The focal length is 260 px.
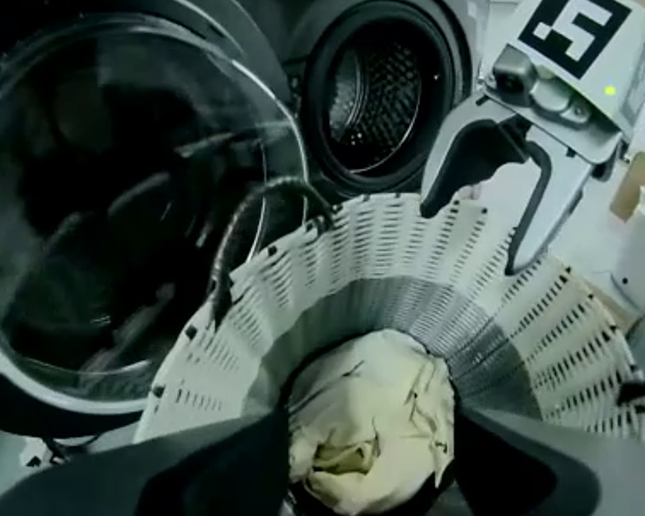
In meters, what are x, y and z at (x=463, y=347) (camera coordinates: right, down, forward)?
(0.228, 0.146, 0.362)

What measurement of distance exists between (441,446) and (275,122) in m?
0.456

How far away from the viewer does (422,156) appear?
1.859 feet

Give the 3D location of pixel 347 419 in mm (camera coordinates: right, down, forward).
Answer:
(31, 246, 346)

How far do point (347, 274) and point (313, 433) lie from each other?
25.7cm

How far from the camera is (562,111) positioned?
105 millimetres

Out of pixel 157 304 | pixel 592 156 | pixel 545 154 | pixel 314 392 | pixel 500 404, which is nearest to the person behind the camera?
pixel 592 156

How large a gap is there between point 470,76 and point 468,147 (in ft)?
1.611

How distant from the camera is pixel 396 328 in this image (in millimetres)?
437

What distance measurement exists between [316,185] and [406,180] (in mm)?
230

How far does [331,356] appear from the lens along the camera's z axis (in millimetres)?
426

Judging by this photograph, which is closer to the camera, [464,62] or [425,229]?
[425,229]

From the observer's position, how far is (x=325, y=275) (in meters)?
0.301

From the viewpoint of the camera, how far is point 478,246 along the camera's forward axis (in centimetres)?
29.9

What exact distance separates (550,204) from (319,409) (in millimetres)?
407

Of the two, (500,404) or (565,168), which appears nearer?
(565,168)

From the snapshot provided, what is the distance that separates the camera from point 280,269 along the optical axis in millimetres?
226

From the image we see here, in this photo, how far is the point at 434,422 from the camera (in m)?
0.321

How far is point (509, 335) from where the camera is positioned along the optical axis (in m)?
0.280

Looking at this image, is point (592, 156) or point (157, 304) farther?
point (157, 304)

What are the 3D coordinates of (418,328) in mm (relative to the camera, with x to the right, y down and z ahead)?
(171, 127, 425)

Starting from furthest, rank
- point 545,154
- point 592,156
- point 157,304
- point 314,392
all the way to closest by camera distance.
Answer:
point 314,392 → point 157,304 → point 545,154 → point 592,156

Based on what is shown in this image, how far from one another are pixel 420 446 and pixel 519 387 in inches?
6.66
